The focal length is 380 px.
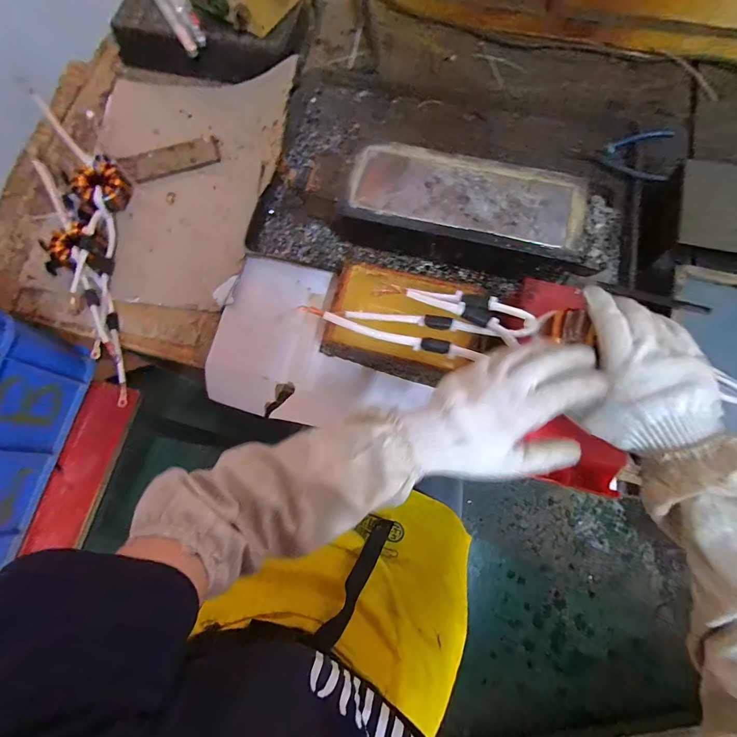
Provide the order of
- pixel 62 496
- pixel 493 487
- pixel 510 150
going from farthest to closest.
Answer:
1. pixel 493 487
2. pixel 510 150
3. pixel 62 496

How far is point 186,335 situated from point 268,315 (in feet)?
0.47

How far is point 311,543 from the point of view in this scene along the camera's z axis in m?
0.32

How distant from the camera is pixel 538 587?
3.848 feet

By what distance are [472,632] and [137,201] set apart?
1.41m

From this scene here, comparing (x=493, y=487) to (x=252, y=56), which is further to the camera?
(x=493, y=487)

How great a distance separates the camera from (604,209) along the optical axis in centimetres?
52.6

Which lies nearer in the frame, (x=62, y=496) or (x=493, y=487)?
(x=62, y=496)

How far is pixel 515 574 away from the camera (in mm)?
1183

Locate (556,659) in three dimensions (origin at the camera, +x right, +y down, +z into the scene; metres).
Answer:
(0.549, 0.852, 1.099)

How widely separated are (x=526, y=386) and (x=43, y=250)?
2.543 ft

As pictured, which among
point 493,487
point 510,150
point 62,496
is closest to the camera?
point 62,496

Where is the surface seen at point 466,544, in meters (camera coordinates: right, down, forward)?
(0.163, 0.293, 0.624)

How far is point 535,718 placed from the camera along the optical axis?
3.422ft

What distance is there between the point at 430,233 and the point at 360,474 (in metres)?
0.37

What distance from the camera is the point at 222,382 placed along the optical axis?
22.24 inches

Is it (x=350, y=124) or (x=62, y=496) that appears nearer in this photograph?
(x=62, y=496)

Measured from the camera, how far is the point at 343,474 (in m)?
0.30

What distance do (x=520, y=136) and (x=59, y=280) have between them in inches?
32.22

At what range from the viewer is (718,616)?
0.825ft

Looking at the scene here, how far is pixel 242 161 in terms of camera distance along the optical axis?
0.69 m

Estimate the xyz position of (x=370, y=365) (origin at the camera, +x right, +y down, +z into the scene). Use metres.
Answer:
(0.003, -0.005, 0.541)

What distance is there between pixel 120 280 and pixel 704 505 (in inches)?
31.21
